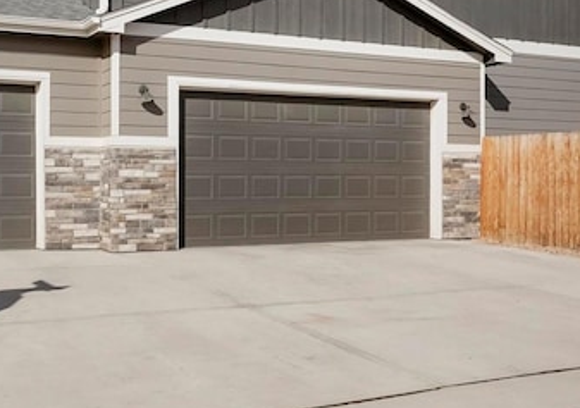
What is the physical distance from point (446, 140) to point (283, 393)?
9.43 metres

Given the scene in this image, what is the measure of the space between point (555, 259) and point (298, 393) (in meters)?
7.84

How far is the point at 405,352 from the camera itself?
20.3ft

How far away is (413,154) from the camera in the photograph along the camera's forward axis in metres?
13.7

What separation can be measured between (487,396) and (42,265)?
21.0ft

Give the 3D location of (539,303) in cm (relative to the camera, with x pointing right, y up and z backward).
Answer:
(259, -102, -841)

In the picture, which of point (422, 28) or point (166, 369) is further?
point (422, 28)

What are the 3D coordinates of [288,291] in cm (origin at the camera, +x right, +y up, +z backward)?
(-3, -95, -853)

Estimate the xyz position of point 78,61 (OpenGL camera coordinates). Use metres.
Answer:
(-3.25, 2.19, -11.43)

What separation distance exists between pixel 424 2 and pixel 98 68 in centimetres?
559

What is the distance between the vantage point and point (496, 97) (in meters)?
15.5

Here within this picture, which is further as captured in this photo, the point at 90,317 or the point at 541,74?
the point at 541,74

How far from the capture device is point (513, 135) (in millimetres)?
15061

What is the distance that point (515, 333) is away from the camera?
22.9 ft

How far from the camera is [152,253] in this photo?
11.1m

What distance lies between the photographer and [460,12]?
15.3 meters

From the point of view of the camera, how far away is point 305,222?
41.5ft

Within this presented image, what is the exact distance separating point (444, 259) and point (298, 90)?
3450mm

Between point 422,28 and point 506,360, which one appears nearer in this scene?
point 506,360

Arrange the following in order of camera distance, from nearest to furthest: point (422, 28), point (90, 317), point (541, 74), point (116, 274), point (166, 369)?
point (166, 369) → point (90, 317) → point (116, 274) → point (422, 28) → point (541, 74)

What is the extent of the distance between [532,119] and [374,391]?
1205 centimetres

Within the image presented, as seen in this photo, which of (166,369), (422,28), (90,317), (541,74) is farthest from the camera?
(541,74)

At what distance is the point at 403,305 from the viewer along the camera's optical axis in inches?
316
